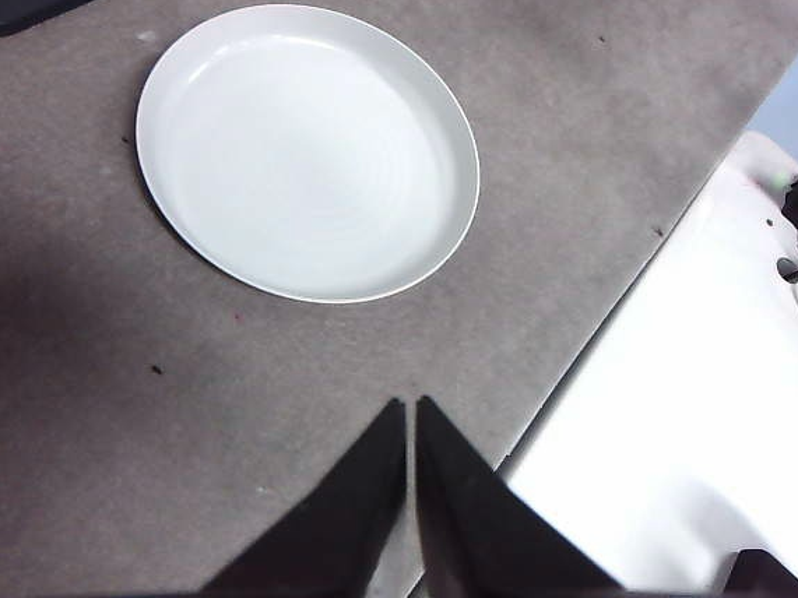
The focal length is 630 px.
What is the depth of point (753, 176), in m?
0.48
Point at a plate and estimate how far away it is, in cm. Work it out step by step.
Location: (306, 150)
Opposite edges: (145, 84), (470, 223)
Size in pixels = sqrt((470 - 145)^2 + (223 - 84)^2) = 353 px
Actual size: about 18.8 cm
Depth = focal length * actual size / size in pixels = 630 * 18.8 / 353 = 33.6 cm
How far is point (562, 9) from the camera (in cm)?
48.5
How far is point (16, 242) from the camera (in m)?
0.29
